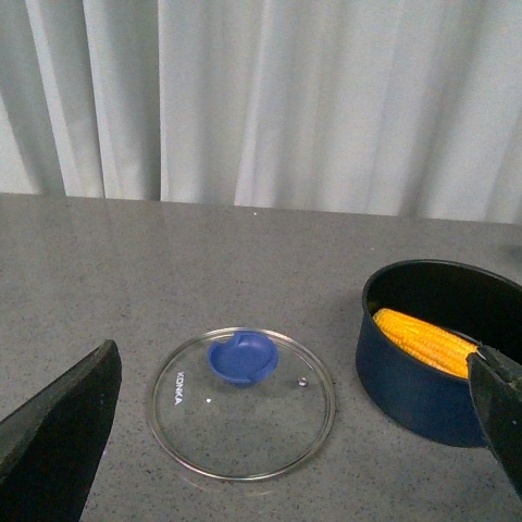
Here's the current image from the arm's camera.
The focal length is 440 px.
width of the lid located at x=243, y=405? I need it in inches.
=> Approximately 6.5 inches.
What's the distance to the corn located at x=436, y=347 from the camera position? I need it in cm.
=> 36.9 centimeters, roughly.
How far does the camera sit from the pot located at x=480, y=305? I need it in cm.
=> Looks like 43.8 centimeters.
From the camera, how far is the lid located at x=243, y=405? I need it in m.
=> 0.385 meters from the camera.
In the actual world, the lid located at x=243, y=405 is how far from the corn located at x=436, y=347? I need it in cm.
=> It comes to 17.5 centimeters.
